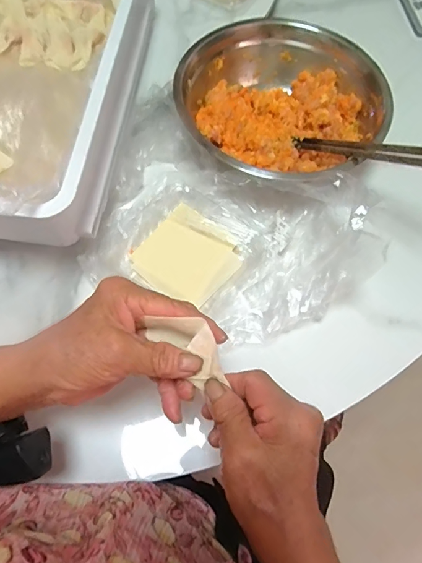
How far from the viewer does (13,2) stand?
498mm

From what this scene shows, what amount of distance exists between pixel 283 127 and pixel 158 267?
9.09 inches

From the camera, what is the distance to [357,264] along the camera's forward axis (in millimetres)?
355

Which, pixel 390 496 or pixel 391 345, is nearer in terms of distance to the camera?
pixel 391 345

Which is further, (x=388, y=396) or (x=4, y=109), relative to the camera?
(x=388, y=396)

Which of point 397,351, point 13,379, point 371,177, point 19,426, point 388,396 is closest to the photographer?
point 13,379

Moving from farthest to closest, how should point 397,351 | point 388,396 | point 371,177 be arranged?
1. point 388,396
2. point 371,177
3. point 397,351

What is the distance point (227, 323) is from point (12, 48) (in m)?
0.403

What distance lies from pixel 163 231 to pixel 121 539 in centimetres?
27.9

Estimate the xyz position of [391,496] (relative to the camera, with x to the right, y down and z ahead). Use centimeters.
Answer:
(42.6, 50.8, 96.1)

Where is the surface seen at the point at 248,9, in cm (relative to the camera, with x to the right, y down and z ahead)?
(5.1, -36.8, 55.1)

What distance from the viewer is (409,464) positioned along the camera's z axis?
1.005 meters

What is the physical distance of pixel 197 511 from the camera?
384mm

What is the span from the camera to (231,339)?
0.390 metres

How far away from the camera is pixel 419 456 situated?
1012 millimetres

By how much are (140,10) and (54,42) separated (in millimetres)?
106

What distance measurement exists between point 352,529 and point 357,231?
0.854 metres

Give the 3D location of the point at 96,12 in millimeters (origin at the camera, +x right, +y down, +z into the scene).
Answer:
(-139, -327, 494)

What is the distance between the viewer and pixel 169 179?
44.4 centimetres

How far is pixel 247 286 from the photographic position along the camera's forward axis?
40.9 centimetres

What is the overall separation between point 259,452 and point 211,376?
0.061 m

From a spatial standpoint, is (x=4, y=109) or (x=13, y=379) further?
(x=4, y=109)

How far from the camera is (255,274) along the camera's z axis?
40.9 cm
